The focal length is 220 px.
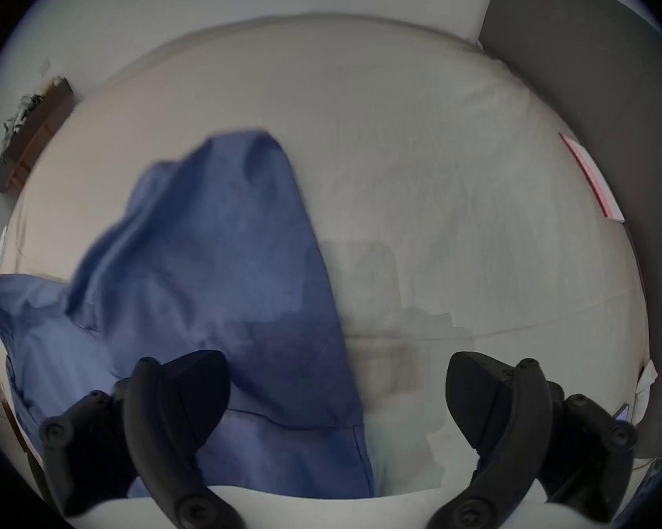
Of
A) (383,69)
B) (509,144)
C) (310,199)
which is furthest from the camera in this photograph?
(383,69)

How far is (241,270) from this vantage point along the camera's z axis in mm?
122

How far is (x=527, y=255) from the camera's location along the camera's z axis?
13.5cm

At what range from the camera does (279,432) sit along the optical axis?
0.096 meters

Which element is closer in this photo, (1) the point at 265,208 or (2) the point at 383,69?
(1) the point at 265,208

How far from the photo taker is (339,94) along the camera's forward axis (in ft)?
0.650

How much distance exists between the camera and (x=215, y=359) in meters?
0.086

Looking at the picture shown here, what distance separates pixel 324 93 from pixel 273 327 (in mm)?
242

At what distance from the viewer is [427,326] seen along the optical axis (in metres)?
0.119

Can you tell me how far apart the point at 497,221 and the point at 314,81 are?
0.847 ft

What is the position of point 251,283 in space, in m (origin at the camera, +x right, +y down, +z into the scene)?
(-0.045, 0.011, 0.120)

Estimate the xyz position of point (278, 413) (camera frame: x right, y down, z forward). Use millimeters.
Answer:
(-29, 80, 100)

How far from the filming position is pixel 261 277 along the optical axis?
12.0cm

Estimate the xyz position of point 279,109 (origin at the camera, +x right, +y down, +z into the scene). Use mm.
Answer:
(-55, -159, 187)

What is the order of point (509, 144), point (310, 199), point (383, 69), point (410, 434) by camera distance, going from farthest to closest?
point (383, 69)
point (509, 144)
point (310, 199)
point (410, 434)

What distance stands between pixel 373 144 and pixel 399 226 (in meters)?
0.082

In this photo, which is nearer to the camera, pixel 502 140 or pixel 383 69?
pixel 502 140

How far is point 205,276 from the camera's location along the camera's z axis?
0.121 meters

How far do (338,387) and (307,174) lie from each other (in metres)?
0.142

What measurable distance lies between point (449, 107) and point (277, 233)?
0.262m

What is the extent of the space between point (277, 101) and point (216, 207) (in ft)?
0.506

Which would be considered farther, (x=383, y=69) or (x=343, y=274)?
(x=383, y=69)

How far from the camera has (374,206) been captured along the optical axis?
0.478 feet
